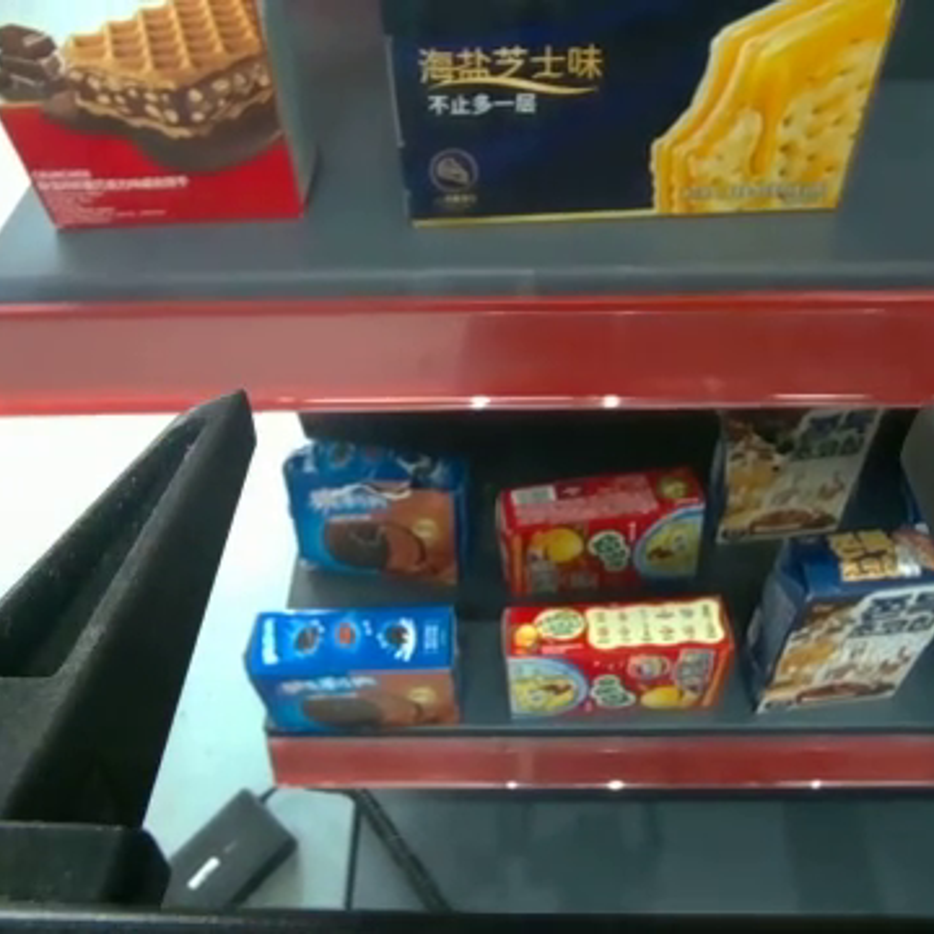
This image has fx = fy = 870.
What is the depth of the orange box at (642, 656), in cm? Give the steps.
Actual size ≈ 14.6 cm
Edge pixels: (508, 664), (731, 651)
Size in the image = sqrt((731 - 508)^2 + (664 - 651)^2) = 223 px
Distance = focal length * actual size / size in the image = 870 * 14.6 / 223 = 57.0 cm
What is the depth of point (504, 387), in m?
0.305
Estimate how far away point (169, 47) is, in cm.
27.2
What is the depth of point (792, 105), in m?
0.288
